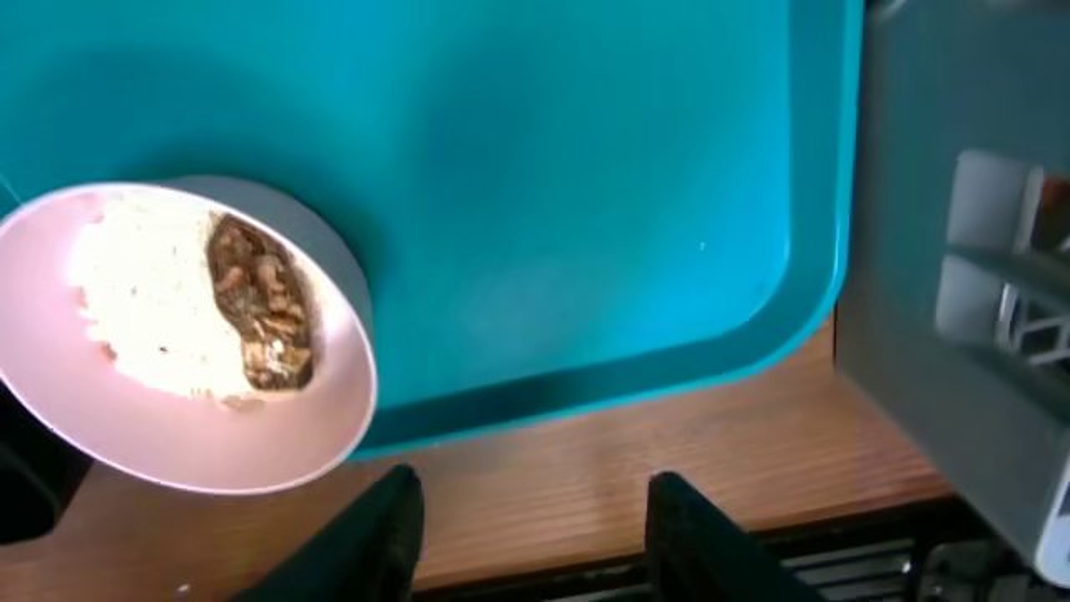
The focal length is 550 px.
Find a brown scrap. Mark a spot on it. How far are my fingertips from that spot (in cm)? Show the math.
Where the fingertips would meet: pixel (531, 494), depth ≈ 9.5 cm
Brown scrap: pixel (261, 303), depth ≈ 17.9 cm
Forward = object depth - fingertip depth = 17.9 - 9.5 = 8.4 cm
Right of the fingertips ≈ -9.0 cm
Down from the fingertips ≈ -3.3 cm
Straight-line distance = √(forward² + right² + down²) = √(8.4² + (-9.0)² + (-3.3)²) = 12.7 cm
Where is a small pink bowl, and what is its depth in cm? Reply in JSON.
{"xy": [119, 428], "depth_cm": 19.9}
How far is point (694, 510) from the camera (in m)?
0.076
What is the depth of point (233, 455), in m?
0.213
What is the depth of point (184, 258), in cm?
18.5
